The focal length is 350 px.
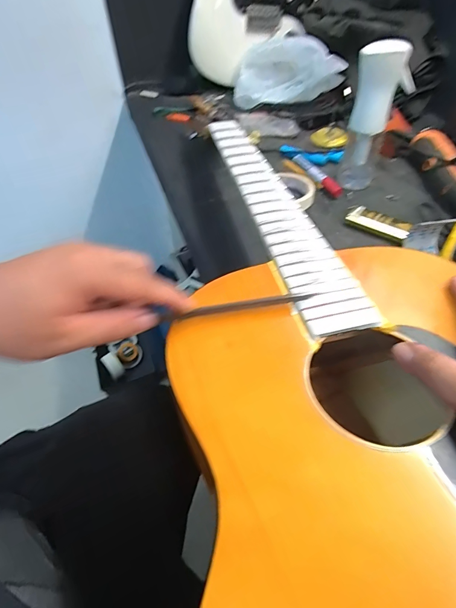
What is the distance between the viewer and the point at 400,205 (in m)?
0.552

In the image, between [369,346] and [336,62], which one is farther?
[336,62]

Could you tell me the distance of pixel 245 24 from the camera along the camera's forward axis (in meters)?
0.794

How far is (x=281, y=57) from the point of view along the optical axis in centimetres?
76.6

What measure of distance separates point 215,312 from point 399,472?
6.46 inches

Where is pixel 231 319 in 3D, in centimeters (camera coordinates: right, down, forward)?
(0.3, 1.3, 28.3)

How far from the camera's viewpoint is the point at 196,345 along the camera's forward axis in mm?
268

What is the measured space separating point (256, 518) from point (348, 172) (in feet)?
1.836

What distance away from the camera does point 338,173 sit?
604 mm

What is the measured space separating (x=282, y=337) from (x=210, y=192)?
416 millimetres

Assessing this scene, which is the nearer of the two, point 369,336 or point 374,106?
point 369,336

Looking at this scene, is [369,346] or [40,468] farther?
[40,468]

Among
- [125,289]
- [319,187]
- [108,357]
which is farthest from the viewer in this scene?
[108,357]

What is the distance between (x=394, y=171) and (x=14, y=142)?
1.348 meters

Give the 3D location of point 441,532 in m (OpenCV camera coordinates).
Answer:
(0.109, 0.116, 0.179)

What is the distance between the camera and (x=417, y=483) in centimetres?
19.5

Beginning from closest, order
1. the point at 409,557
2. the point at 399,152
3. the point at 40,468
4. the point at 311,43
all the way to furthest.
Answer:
the point at 409,557 → the point at 40,468 → the point at 399,152 → the point at 311,43

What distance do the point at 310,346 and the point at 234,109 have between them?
722 mm

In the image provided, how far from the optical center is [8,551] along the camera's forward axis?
1.002ft

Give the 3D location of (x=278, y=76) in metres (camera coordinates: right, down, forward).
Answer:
(0.113, -0.504, 0.782)

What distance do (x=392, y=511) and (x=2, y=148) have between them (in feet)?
5.237

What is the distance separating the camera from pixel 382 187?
0.577 metres

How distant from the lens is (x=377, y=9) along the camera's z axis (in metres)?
0.716
